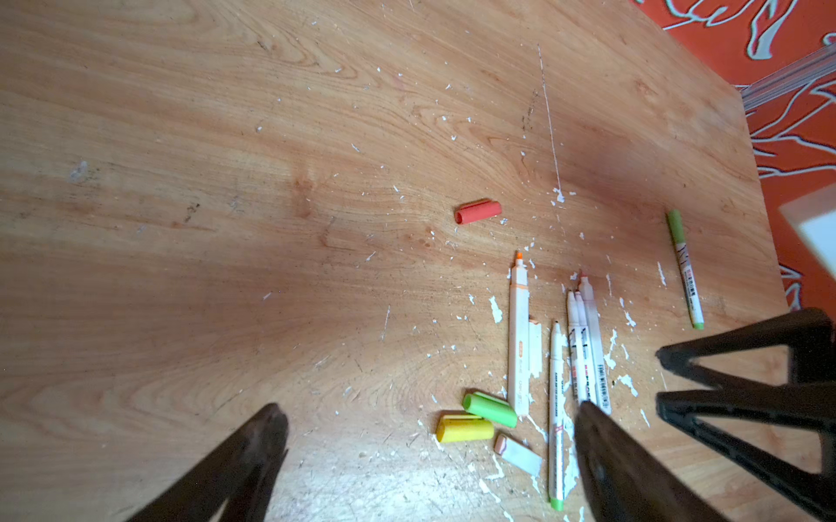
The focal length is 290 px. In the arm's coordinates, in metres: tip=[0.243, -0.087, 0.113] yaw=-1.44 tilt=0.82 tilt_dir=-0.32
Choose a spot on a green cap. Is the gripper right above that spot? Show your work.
Green cap: at (480, 405)
Where the gripper would land: (351, 377)
Offset right in the image ≈ 0.090 m
Offset up in the image ≈ -0.022 m
Image right, in the arm's axes = (cos(yaw), sin(yaw)) = (cos(-1.44), sin(-1.44)) = (0.130, -0.991)
Image up, in the arm's axes = (-sin(yaw), cos(yaw)) = (0.991, 0.130)
Move = offset right × image right + offset up × image up = 0.090 × (0.130, -0.991) + (-0.022) × (0.991, 0.130) = (-0.010, -0.092) m
New position = tip + move = (0.243, -0.087) + (-0.010, -0.092) = (0.233, -0.179) m
Length of the move = √((-0.010)² + (-0.092)²) = 0.093 m
Lined up (within 0.02 m)? 0.093 ≥ 0.02, so no
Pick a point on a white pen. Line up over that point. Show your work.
White pen: at (518, 325)
Where the gripper would land: (351, 377)
Offset right in the image ≈ 0.130 m
Offset up in the image ≈ 0.030 m
Image right, in the arm's axes = (cos(yaw), sin(yaw)) = (cos(-1.44), sin(-1.44)) = (0.130, -0.991)
Image up, in the arm's axes = (-sin(yaw), cos(yaw)) = (0.991, 0.130)
Move = offset right × image right + offset up × image up = 0.130 × (0.130, -0.991) + 0.030 × (0.991, 0.130) = (0.047, -0.125) m
New position = tip + move = (0.243, -0.087) + (0.047, -0.125) = (0.290, -0.212) m
Length of the move = √(0.047² + (-0.125)²) = 0.134 m
Lined up before the move (within 0.02 m)? 0.134 ≥ 0.02, so no
